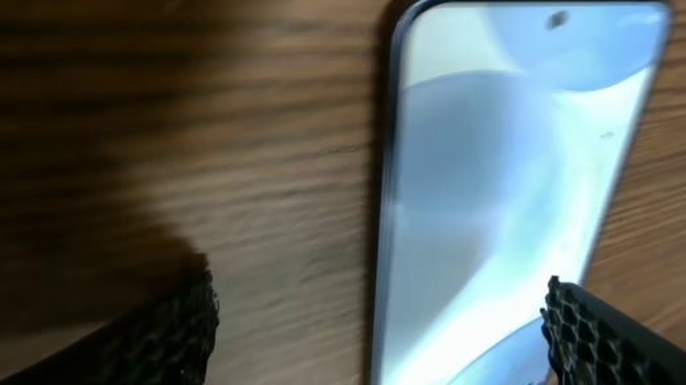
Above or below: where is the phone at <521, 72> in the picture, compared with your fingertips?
The phone at <521, 72> appears above the fingertips in the picture.

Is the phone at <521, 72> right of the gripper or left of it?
Easy: right.

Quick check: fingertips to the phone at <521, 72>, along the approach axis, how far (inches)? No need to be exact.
Still 1 in.

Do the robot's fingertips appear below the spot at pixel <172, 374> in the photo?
No.

